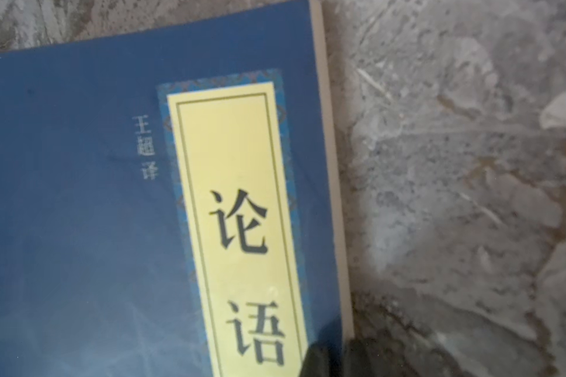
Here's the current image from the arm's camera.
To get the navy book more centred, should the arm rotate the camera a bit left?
yes
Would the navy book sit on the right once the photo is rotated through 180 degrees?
yes
